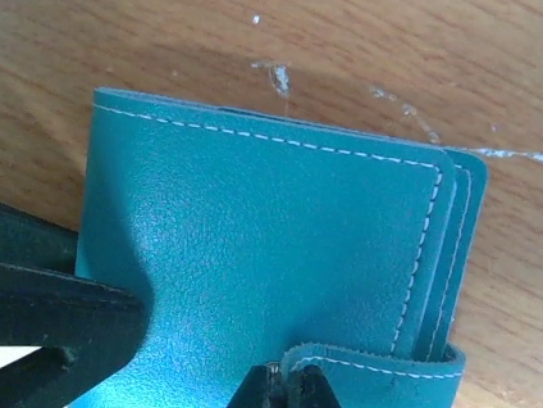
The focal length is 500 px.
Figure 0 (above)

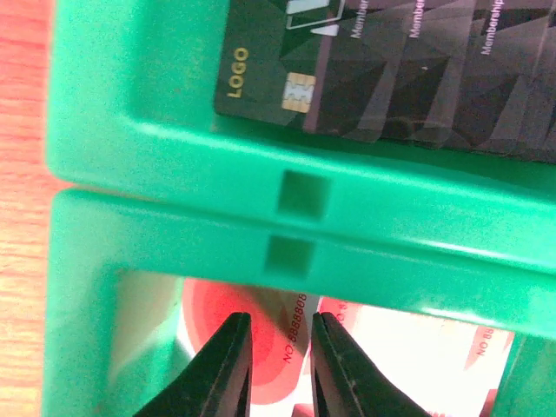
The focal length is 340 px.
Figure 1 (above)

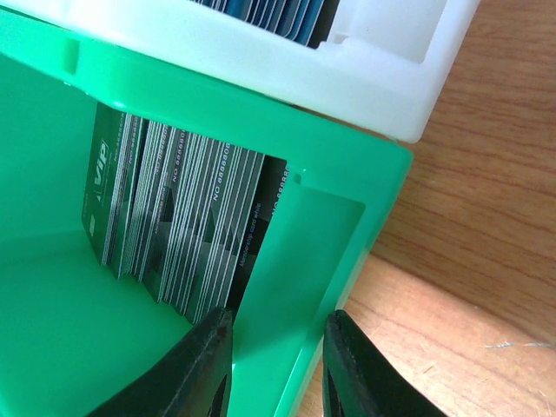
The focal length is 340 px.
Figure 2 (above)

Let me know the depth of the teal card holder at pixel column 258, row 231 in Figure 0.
approximately 96 millimeters
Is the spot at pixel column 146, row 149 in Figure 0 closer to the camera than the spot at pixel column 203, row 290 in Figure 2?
yes
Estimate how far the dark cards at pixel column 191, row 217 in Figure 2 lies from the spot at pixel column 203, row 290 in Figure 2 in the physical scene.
approximately 32 millimeters
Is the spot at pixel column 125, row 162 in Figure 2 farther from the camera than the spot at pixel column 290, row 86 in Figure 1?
yes
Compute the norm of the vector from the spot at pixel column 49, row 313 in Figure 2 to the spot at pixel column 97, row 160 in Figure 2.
approximately 83 millimeters
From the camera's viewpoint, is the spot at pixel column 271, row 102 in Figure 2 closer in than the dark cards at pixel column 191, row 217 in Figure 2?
yes
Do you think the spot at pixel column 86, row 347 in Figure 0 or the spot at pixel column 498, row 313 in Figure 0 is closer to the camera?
the spot at pixel column 86, row 347 in Figure 0
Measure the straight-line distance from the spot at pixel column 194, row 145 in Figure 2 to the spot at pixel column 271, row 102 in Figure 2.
approximately 73 millimeters
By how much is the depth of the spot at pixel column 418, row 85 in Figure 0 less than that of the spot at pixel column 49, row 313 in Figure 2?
41 millimeters
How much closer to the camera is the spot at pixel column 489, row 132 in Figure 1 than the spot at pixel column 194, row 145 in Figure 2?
31 millimeters
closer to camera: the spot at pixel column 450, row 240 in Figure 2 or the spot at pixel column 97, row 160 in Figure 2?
the spot at pixel column 450, row 240 in Figure 2
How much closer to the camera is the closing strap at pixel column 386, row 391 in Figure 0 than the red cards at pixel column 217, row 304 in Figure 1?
21 millimeters
